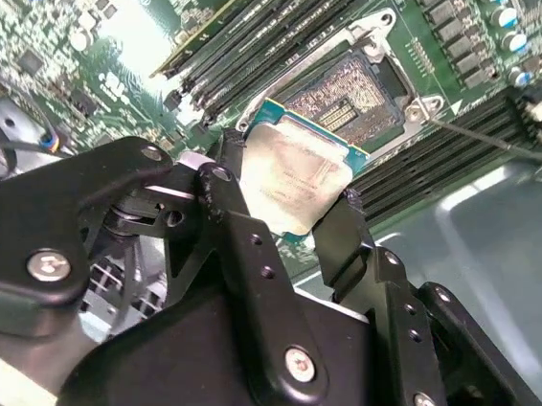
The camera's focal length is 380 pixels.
<question>How long would a straight line from the cpu located at (296, 170) to the surface at (204, 313) be? Measure in meters. Reply in plain English.</question>
<answer>Best guess: 0.083 m.</answer>
<question>Find the distance between the surface at (123, 299) and the camera. Measure in meters. Reply in plain English.</question>
<answer>Somewhere near 0.219 m.</answer>
<question>Tell me the distance between the camera and the surface at (204, 313). Measure in meters. Reply in plain English.</question>
<answer>The surface at (204, 313) sits about 0.070 m away.</answer>
<question>From the camera, how far is the cpu located at (296, 170)? Measure in meters. Reply in plain English.</question>
<answer>Maybe 0.143 m.</answer>
<question>Distance of the surface at (135, 120) from the lens? Measure in meters. Reply in plain English.</question>
<answer>Its depth is about 0.222 m.</answer>
<question>What's the length of the vector from the surface at (49, 216) to the surface at (178, 224)? Measure in meters. Reply in plain English.</question>
<answer>I get 0.041 m.</answer>
<question>Which is closest to the camera between the surface at (330, 169) and the surface at (49, 216)? Reply in plain English.</question>
<answer>It's the surface at (49, 216).</answer>
